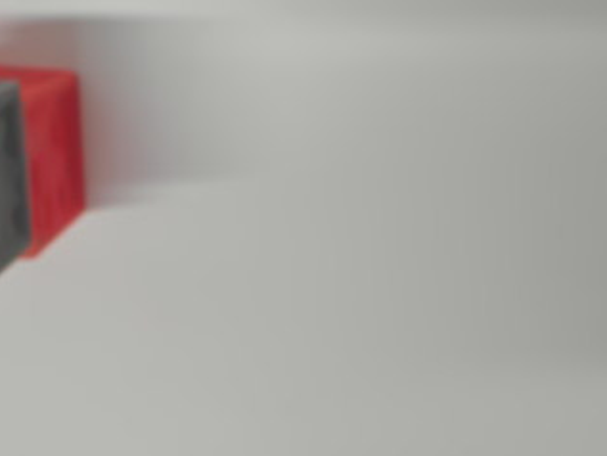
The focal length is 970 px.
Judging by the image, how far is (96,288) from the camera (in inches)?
15.32

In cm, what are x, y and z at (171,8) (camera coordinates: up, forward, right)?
(7.8, 35.3, -4.6)

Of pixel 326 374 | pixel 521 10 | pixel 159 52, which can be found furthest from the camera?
pixel 326 374

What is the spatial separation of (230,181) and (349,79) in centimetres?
5.9

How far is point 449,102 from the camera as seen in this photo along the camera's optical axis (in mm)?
348

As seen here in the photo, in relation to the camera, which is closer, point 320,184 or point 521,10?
point 521,10

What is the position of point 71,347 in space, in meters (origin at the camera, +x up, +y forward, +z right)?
(-0.048, 0.398, -0.091)

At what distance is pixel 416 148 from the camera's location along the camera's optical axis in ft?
1.165

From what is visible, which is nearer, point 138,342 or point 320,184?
point 320,184

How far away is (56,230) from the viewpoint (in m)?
0.352

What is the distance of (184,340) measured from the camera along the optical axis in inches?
15.38

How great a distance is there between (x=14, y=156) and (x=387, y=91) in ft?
0.419

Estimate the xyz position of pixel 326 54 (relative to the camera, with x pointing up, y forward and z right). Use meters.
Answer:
(0.062, 0.350, 0.008)

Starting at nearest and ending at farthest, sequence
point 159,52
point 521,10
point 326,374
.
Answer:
point 521,10
point 159,52
point 326,374

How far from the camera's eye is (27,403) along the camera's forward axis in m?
0.408

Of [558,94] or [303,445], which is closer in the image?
[558,94]

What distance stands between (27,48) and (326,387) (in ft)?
0.556

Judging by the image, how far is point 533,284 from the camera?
364 mm

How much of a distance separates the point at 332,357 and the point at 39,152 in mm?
134

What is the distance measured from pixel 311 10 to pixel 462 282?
0.116 m

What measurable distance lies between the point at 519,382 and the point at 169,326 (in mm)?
140

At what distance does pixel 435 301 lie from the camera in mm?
372

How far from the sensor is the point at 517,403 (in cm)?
38.0
